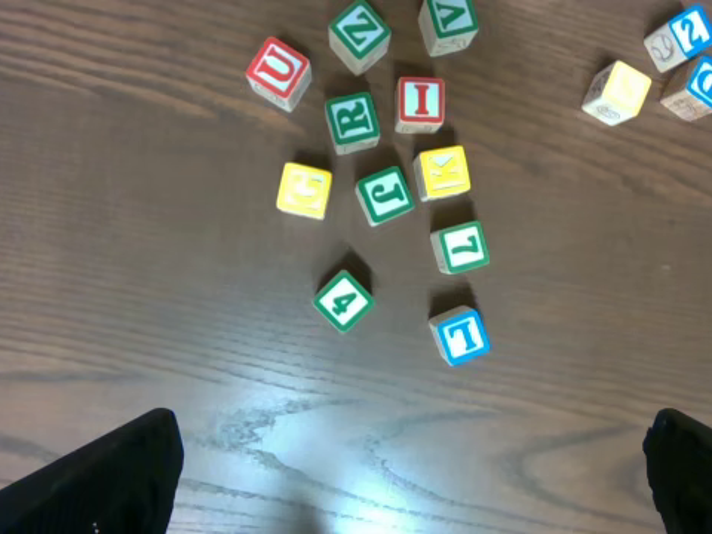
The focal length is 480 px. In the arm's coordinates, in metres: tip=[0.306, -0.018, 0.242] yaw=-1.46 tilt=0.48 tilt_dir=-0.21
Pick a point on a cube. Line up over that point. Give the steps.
Cube: at (438, 30)
Going straight down, the gripper lands at: (351, 318)
Gap right in the picture ≈ 0.053 m
Gap up in the picture ≈ 0.189 m
Picture right, in the arm's axes = (cos(yaw), sin(yaw)) = (cos(-1.46), sin(-1.46)) = (0.111, -0.994)
Picture up, in the arm's axes = (-sin(yaw), cos(yaw)) = (0.994, 0.111)
Move = gap right * picture right + gap up * picture up = 0.053 * (0.111, -0.994) + 0.189 * (0.994, 0.111) = (0.194, -0.032) m
Target = tip + move = (0.306, -0.018) + (0.194, -0.032) = (0.500, -0.050) m
Distance to move = sqrt(0.194^2 + (-0.032)^2) = 0.197 m
Lined up before the move (within 0.02 m)? 0.197 >= 0.02, so no
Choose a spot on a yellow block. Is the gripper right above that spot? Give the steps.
Yellow block: at (306, 180)
Going straight down, the gripper lands at: (351, 318)
Gap right in the picture ≈ -0.029 m
Gap up in the picture ≈ 0.089 m
Picture right, in the arm's axes = (cos(yaw), sin(yaw)) = (cos(-1.46), sin(-1.46)) = (0.111, -0.994)
Picture up, in the arm's axes = (-sin(yaw), cos(yaw)) = (0.994, 0.111)
Move = gap right * picture right + gap up * picture up = -0.029 * (0.111, -0.994) + 0.089 * (0.994, 0.111) = (0.085, 0.039) m
Target = tip + move = (0.306, -0.018) + (0.085, 0.039) = (0.391, 0.021) m
Distance to move = sqrt(0.085^2 + 0.039^2) = 0.094 m
Lined up (within 0.02 m)? 0.094 >= 0.02, so no
